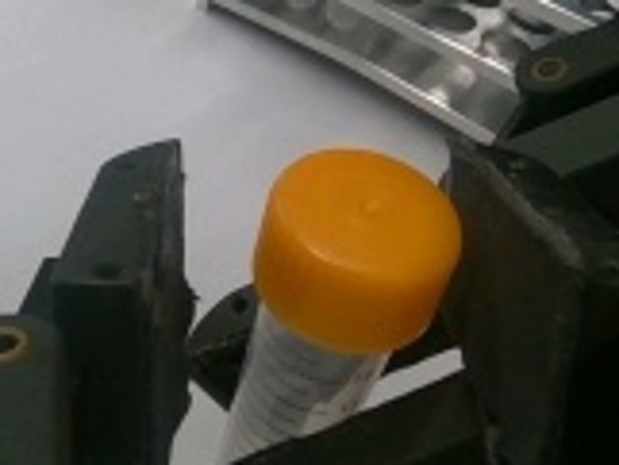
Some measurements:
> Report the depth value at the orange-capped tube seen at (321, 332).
Somewhere near 8.6 centimeters.
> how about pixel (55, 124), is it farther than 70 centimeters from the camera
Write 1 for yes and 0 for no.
0
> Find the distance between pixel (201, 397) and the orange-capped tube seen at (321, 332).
Around 15.7 centimeters.
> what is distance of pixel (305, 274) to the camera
Looks like 8.3 centimeters.
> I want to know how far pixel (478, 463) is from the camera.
10.1 centimeters.
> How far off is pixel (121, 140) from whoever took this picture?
I'd say 30.4 centimeters.
